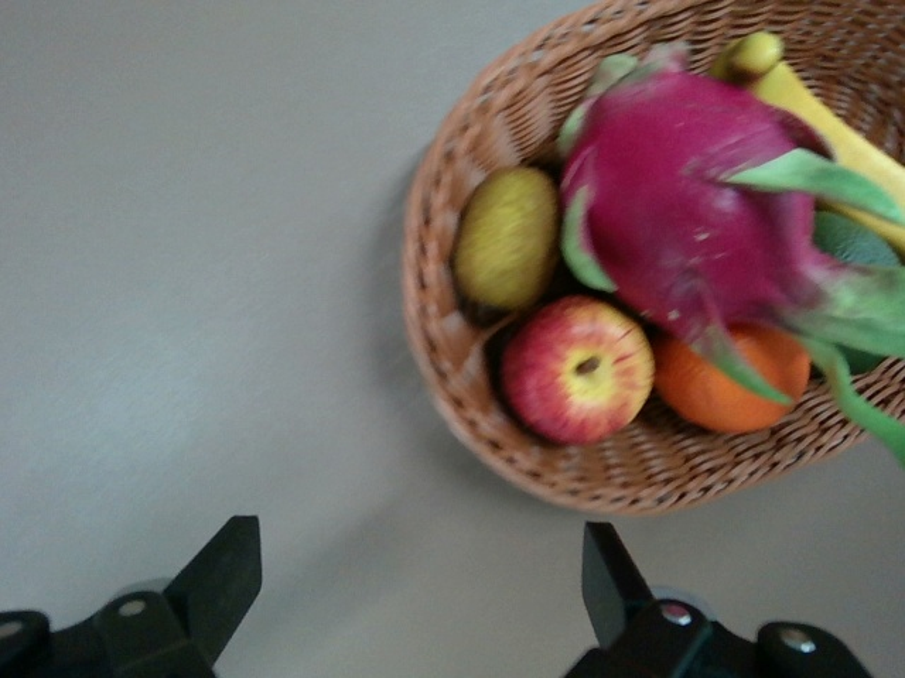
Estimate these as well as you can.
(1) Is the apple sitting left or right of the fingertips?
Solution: Right
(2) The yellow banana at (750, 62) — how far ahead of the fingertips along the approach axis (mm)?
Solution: 73 mm
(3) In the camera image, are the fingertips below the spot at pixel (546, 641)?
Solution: No
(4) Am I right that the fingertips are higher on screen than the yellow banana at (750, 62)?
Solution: No
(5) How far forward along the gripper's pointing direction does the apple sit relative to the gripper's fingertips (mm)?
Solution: 97 mm
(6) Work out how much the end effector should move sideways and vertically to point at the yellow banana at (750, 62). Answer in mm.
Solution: Right: 130 mm / up: 172 mm
